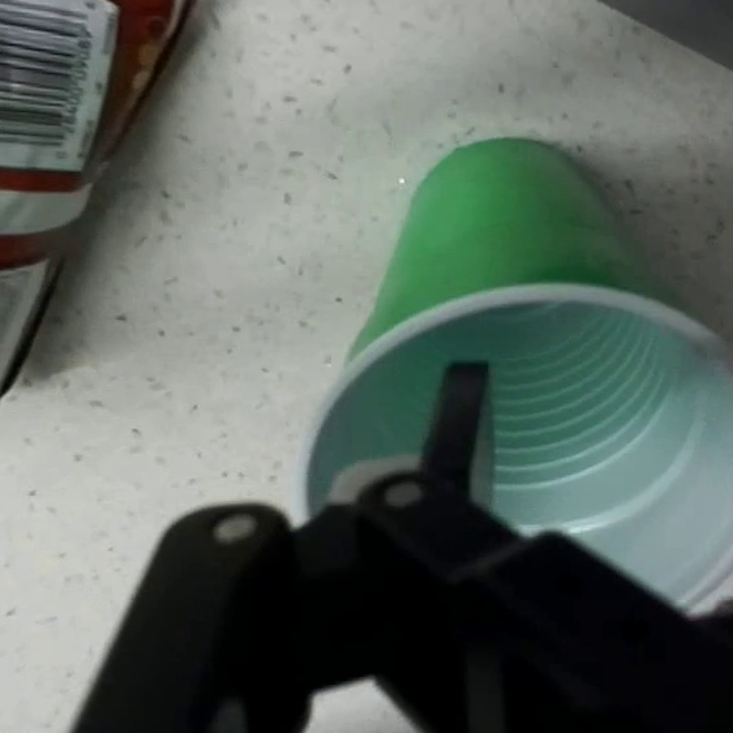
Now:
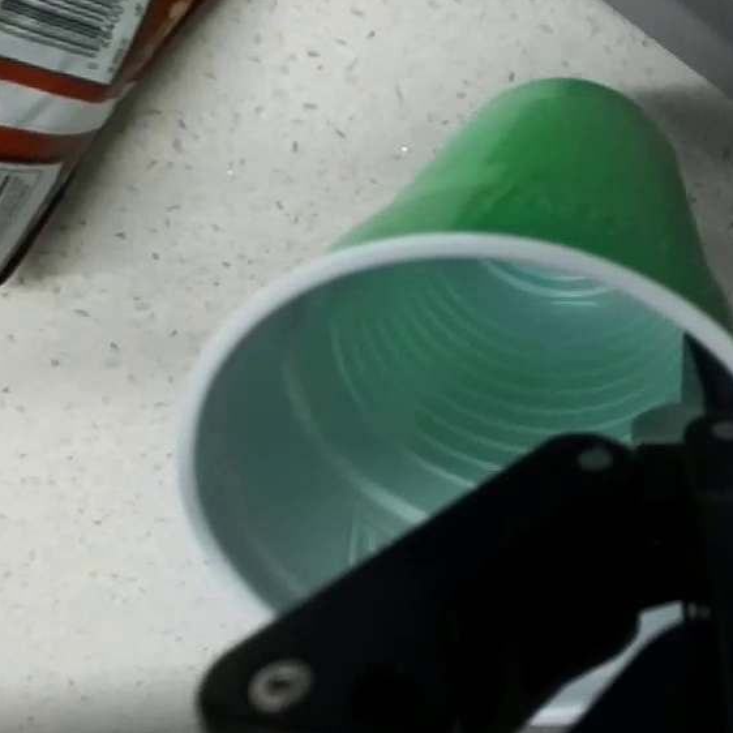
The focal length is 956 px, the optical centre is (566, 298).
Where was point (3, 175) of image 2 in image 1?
out of view
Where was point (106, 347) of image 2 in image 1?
[127, 434]
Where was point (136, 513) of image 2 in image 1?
hidden
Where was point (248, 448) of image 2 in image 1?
hidden
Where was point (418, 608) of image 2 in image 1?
on the gripper
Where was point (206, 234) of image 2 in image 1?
[210, 302]
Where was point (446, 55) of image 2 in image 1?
[429, 76]
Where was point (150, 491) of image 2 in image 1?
hidden
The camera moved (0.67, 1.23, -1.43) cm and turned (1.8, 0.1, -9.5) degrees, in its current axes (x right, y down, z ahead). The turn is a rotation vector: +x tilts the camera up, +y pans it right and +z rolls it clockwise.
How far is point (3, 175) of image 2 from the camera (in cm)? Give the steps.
Match in image 1: out of view, so can't triangulate
Depth by eye ≈ 23.7 cm
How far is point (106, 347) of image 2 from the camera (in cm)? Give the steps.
Match in image 1: (127, 434)
Lens distortion: small
Without the rotation = (127, 434) rotated by (-1.8, -0.1, 9.5) degrees = (104, 390)
Disparity in y = 390 - 347 = 43 px
Pixels from centre = 390 - 298 = 92 px
Depth = (focal length · move down - pixels from centre · move ahead) / disparity = (956 · 1.23 - 92 · (-1.43)) / 43 = (1175.88 - (-131.56)) / 43 = 1307.44 / 43 = 30.4 cm
